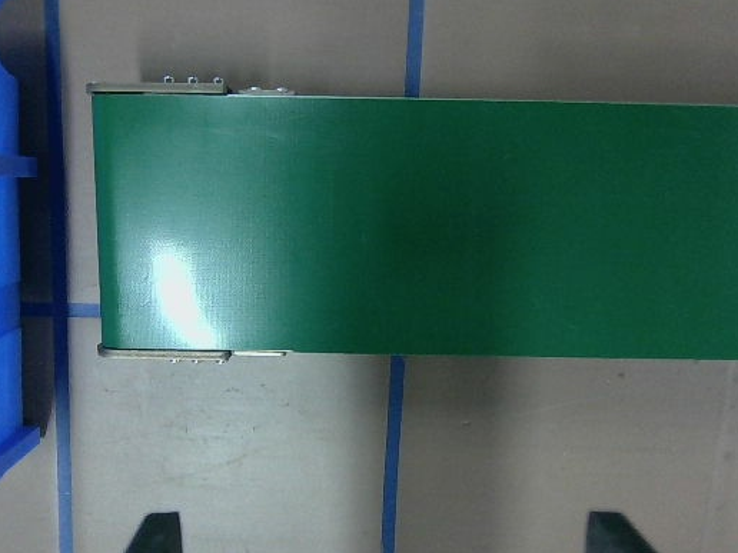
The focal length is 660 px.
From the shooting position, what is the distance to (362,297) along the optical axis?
394 millimetres

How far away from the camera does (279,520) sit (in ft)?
1.595

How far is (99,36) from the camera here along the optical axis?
43.3cm

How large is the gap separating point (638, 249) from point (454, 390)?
160 millimetres

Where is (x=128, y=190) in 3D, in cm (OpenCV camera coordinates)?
(-14.0, -5.0, 38.0)

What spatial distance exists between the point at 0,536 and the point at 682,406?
0.510 m

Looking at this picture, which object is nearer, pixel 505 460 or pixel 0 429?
pixel 0 429

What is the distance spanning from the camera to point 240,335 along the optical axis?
1.292 feet

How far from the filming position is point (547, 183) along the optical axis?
15.37 inches

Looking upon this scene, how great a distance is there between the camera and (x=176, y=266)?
387 mm

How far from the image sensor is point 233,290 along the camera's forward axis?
39.1cm

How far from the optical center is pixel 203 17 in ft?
1.426

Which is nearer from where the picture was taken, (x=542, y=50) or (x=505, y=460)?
(x=542, y=50)

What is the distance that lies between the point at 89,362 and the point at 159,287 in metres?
0.119

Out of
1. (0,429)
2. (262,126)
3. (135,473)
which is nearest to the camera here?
(262,126)

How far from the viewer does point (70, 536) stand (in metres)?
0.481

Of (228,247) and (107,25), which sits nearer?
(228,247)

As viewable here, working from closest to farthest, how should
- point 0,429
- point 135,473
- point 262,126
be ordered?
point 262,126, point 0,429, point 135,473

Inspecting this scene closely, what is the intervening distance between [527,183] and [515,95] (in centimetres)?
9.1

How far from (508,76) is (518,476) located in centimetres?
28.4

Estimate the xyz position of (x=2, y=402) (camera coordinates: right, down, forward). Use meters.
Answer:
(-0.245, 0.084, 0.430)

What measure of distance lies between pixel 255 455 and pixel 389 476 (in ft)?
0.326

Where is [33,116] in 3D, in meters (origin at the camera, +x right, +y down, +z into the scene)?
(-0.226, -0.108, 0.438)
